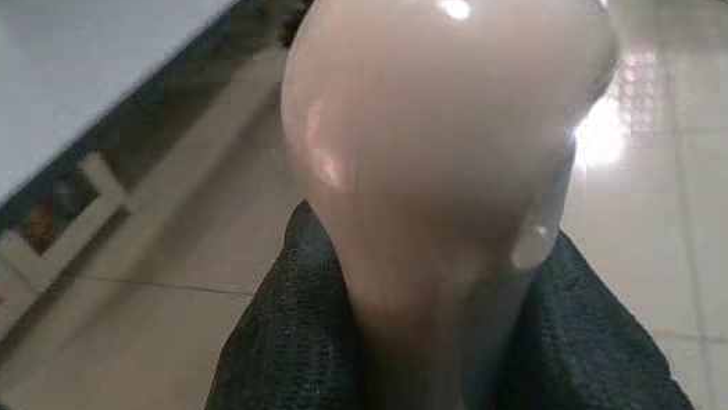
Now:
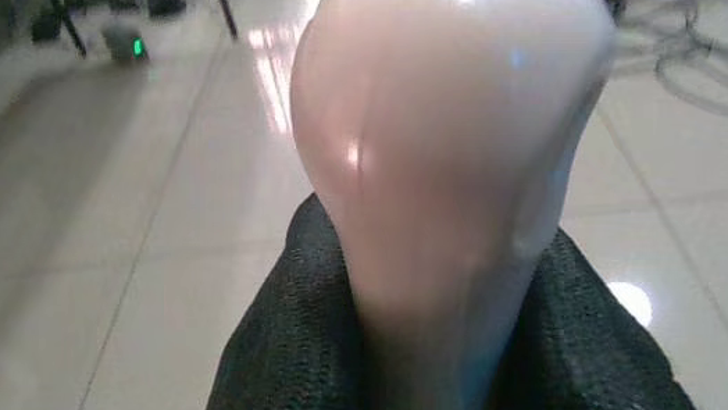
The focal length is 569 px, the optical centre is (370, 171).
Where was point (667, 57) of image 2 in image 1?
out of view
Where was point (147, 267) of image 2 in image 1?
hidden
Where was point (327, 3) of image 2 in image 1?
moved
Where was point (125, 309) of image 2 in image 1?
hidden
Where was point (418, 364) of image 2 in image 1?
on the gripper
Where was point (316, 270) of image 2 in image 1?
on the gripper
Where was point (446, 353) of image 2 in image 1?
on the gripper
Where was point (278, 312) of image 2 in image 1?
on the gripper
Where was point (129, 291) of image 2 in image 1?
hidden
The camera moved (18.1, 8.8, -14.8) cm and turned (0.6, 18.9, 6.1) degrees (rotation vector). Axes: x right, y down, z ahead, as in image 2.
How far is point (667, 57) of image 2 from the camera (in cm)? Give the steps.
In image 1: out of view, so can't triangulate
Estimated depth ≈ 134.2 cm
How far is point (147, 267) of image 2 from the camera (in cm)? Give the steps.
In image 1: hidden, so can't triangulate
Estimated depth ≈ 107.3 cm
